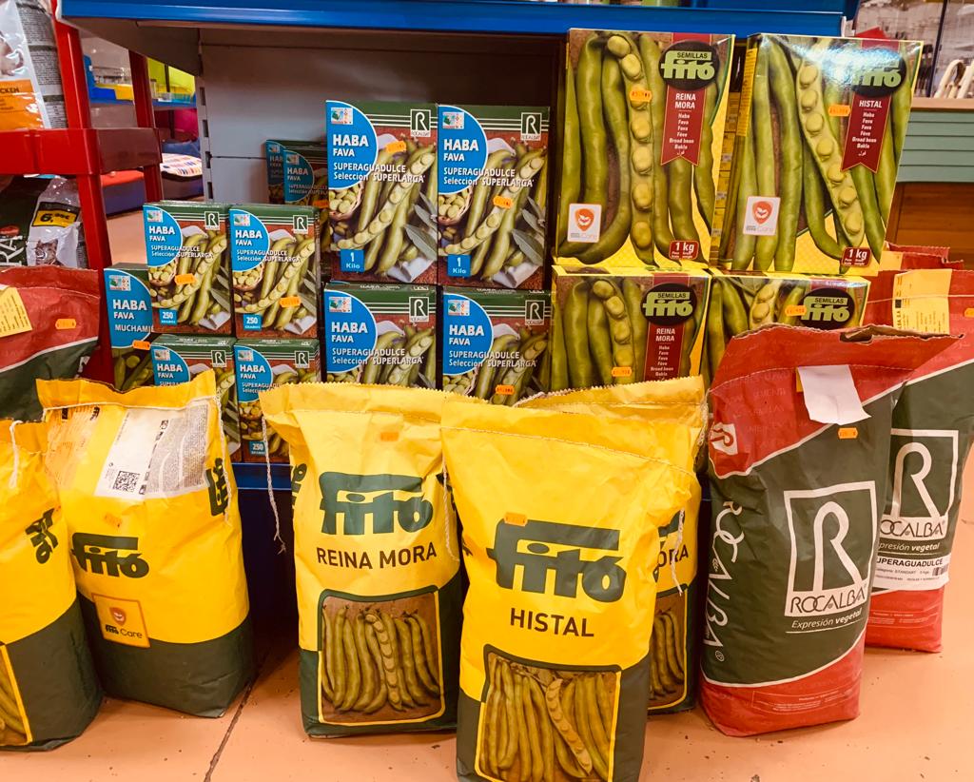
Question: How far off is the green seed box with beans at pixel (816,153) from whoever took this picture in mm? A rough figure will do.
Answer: 1109

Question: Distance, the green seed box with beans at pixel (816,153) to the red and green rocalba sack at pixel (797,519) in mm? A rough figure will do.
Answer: 364

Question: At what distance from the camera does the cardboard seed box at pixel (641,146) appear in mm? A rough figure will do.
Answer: 1109

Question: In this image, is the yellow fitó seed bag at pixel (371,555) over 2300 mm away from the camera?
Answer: nope

